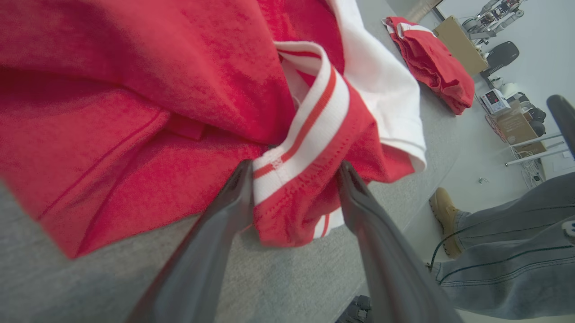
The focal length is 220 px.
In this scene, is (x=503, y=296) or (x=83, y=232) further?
(x=503, y=296)

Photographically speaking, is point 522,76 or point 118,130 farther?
point 522,76

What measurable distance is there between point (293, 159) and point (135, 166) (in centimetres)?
6.5

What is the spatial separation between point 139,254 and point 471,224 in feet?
3.092

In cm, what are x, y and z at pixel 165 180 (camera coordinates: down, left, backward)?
(1.1, 5.2, -9.3)

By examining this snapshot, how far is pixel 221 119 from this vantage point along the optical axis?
94 millimetres

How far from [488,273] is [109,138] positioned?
0.760 m

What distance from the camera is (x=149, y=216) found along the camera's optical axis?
8.8 centimetres

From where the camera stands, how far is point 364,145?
3.78 inches

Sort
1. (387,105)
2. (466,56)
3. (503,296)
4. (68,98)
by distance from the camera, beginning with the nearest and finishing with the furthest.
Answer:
(68,98), (387,105), (503,296), (466,56)

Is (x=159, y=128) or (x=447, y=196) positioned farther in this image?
(x=447, y=196)

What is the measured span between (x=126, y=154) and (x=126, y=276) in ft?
0.154

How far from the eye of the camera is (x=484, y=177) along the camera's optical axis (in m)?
1.371

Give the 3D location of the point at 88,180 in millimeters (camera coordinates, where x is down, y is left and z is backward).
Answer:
(9, 70, -75)

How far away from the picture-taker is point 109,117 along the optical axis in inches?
3.08

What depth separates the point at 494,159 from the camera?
1.647 m

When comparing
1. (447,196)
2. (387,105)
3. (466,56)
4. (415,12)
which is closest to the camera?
(387,105)

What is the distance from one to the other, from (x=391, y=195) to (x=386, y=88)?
12.7 centimetres

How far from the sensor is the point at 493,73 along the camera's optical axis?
2891 mm

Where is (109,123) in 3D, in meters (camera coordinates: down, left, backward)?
(-0.011, 0.065, -0.078)

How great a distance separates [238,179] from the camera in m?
0.091

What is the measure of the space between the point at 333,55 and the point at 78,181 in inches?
5.16

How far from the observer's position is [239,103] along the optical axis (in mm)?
98
